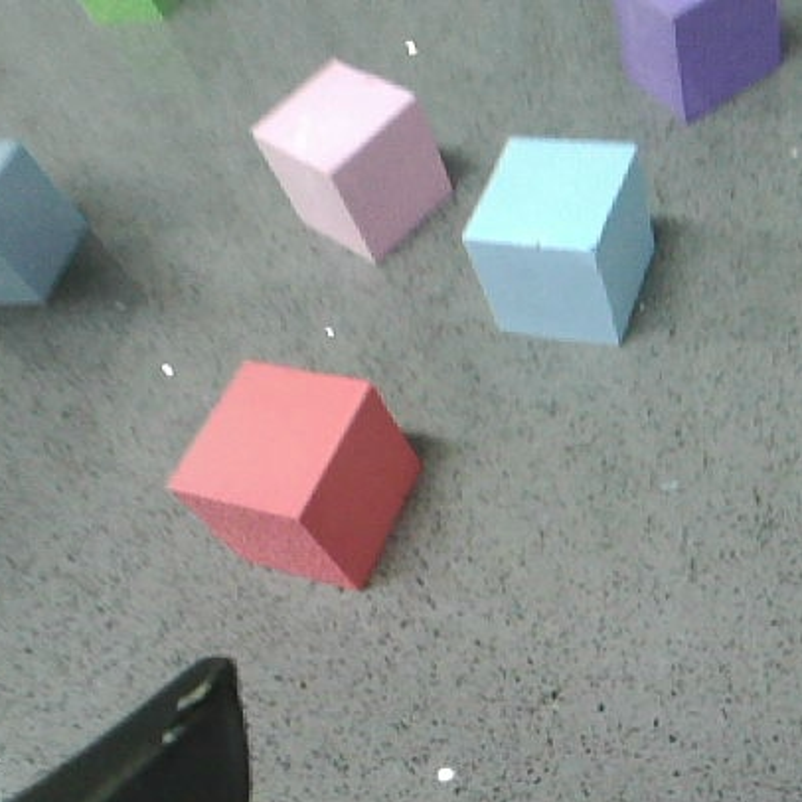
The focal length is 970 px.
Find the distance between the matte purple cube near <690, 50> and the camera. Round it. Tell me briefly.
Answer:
Roughly 19 inches from the viewpoint.
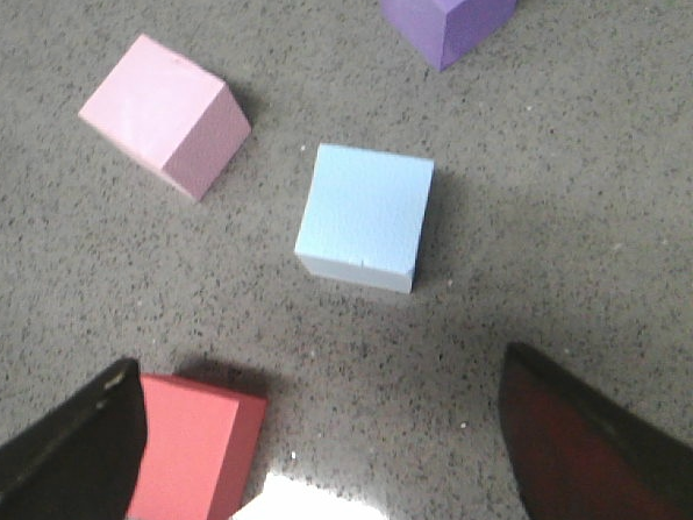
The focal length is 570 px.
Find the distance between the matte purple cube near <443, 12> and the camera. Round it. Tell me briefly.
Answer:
Roughly 12 inches from the viewpoint.
